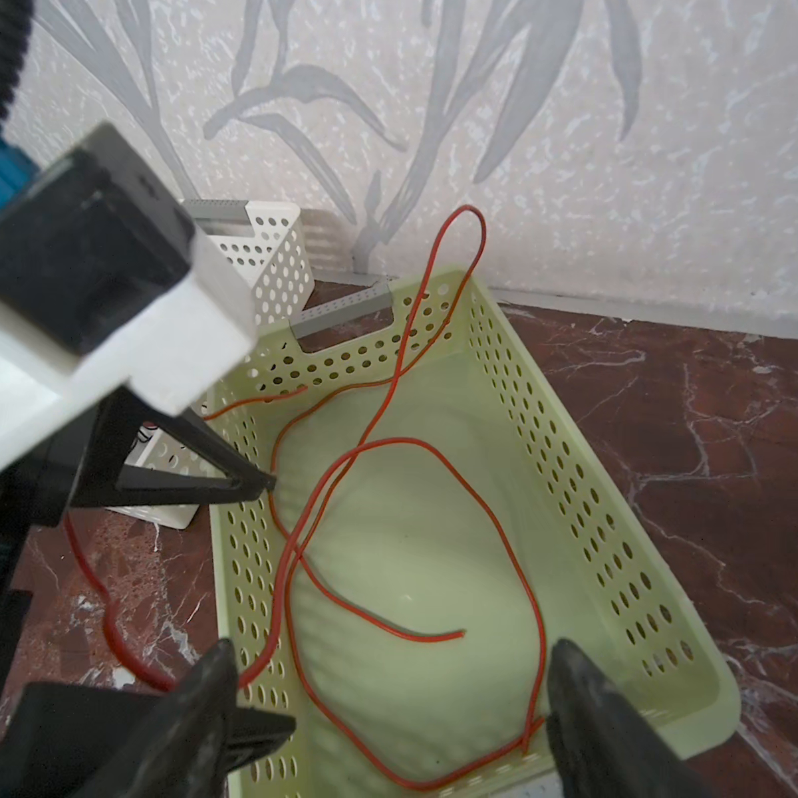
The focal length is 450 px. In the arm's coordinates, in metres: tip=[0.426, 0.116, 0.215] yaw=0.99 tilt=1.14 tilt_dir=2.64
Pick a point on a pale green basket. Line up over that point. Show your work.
Pale green basket: at (405, 550)
Spot straight below the gripper: (443, 735)
Gap right in the image: about -0.018 m
Gap up in the image: about 0.098 m
Image right, in the arm's axes = (cos(yaw), sin(yaw)) = (cos(0.99), sin(0.99)) = (0.549, 0.836)
Image up, in the arm's axes = (-sin(yaw), cos(yaw)) = (-0.836, 0.549)
Move = gap right * image right + gap up * image up = -0.018 * (0.549, 0.836) + 0.098 * (-0.836, 0.549) = (-0.092, 0.039) m
Target = tip + move = (0.426, 0.116) + (-0.092, 0.039) = (0.334, 0.155) m
Length of the move = sqrt((-0.092)^2 + 0.039^2) = 0.100 m
Lined up before the move (within 0.02 m)? 0.100 >= 0.02, so no
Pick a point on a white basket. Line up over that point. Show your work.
White basket: at (272, 278)
Spot straight below the gripper: (443, 735)
Gap right in the image: about -0.121 m
Gap up in the image: about 0.313 m
Image right, in the arm's axes = (cos(yaw), sin(yaw)) = (cos(0.99), sin(0.99)) = (0.549, 0.836)
Image up, in the arm's axes = (-sin(yaw), cos(yaw)) = (-0.836, 0.549)
Move = gap right * image right + gap up * image up = -0.121 * (0.549, 0.836) + 0.313 * (-0.836, 0.549) = (-0.328, 0.071) m
Target = tip + move = (0.426, 0.116) + (-0.328, 0.071) = (0.098, 0.187) m
Length of the move = sqrt((-0.328)^2 + 0.071^2) = 0.336 m
Lined up before the move (within 0.02 m)? 0.336 >= 0.02, so no
